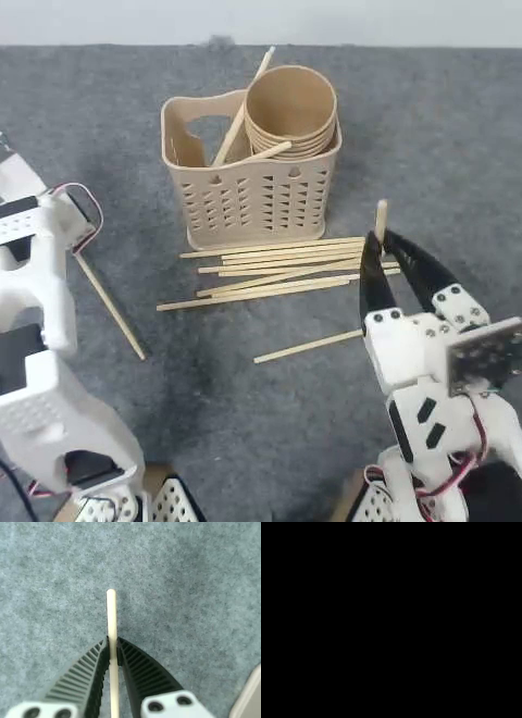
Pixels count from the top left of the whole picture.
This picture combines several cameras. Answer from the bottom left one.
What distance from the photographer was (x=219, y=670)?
0.156 metres

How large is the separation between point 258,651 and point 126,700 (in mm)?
121

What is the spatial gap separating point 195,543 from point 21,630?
14.4cm

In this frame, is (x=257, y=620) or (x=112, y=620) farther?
(x=257, y=620)

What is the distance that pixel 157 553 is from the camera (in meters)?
0.140

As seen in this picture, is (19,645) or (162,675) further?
(19,645)

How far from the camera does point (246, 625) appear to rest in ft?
0.509

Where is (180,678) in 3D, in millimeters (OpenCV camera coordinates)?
(42, 47, 152)

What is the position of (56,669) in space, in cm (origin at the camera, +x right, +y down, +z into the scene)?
(-5.5, 3.6, 13.8)

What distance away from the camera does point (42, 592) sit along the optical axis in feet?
0.430

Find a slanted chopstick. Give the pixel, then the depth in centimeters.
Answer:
(111,614), 12.5 centimeters

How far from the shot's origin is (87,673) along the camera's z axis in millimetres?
92

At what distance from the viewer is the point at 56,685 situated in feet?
0.274

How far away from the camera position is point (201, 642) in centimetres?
15.2

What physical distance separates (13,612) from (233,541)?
0.172 metres

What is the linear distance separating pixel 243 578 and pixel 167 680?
11.4cm

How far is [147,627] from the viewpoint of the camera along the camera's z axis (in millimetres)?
144

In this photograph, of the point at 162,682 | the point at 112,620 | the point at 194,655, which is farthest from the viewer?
the point at 194,655
